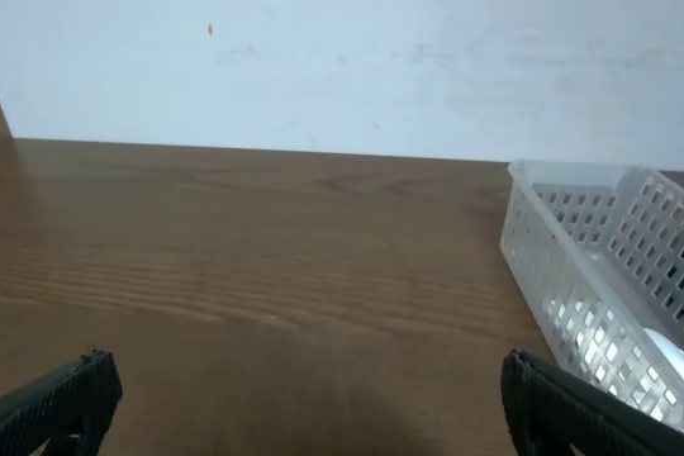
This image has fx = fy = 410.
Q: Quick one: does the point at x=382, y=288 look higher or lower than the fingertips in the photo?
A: The point at x=382, y=288 is higher in the photo.
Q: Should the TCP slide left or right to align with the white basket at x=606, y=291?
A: Relative to my fingers, the white basket at x=606, y=291 is on my right.
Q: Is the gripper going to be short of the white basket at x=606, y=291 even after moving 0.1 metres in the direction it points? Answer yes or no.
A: yes
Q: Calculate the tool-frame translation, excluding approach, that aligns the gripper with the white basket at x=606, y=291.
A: The in-plane displacement from the gripper axis to the white basket at x=606, y=291 amounts to 0.176 metres to the right and 0.067 metres down.
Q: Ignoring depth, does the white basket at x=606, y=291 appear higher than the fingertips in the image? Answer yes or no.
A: Yes.
